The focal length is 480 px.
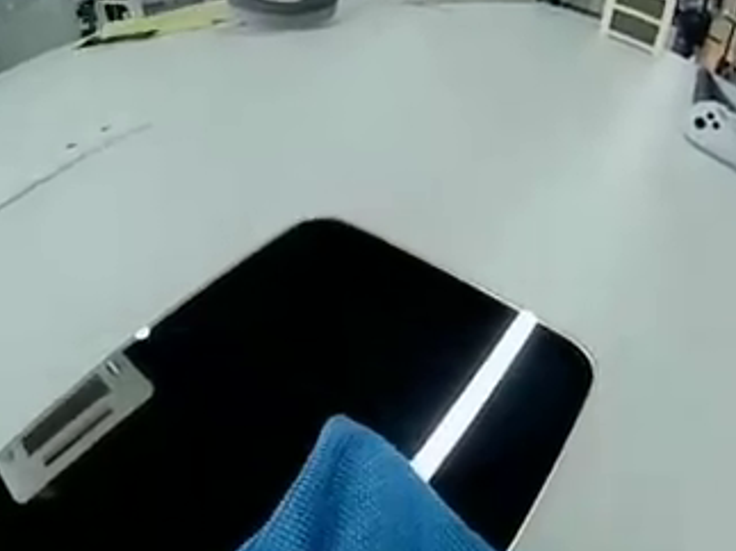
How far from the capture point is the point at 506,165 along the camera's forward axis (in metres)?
0.335

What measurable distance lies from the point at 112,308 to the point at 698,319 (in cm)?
31.2

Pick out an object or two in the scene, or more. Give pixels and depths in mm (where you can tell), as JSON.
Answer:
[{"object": "dark rectangular mirror", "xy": [270, 410]}, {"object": "white table", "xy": [500, 160], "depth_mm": 339}, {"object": "blue cleaning cloth", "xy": [363, 536], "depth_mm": 110}]

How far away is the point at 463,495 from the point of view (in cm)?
14.4

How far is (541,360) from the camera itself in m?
0.190

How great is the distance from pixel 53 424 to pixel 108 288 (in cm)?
8.2

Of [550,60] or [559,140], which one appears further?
[550,60]

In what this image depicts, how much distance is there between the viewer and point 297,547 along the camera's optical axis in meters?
0.107

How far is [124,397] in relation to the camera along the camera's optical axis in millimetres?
162

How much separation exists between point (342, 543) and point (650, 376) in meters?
0.168

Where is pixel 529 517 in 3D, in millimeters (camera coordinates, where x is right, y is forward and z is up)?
(57, 143, -80)

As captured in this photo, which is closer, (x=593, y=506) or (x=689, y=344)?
(x=593, y=506)

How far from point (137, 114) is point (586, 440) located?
422 mm

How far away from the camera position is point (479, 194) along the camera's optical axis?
29.8cm

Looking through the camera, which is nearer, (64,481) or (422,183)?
(64,481)

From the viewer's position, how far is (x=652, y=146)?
43.1cm

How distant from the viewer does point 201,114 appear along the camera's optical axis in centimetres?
37.9

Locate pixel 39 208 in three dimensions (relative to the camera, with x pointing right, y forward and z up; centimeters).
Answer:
(-21.9, 27.2, 5.7)
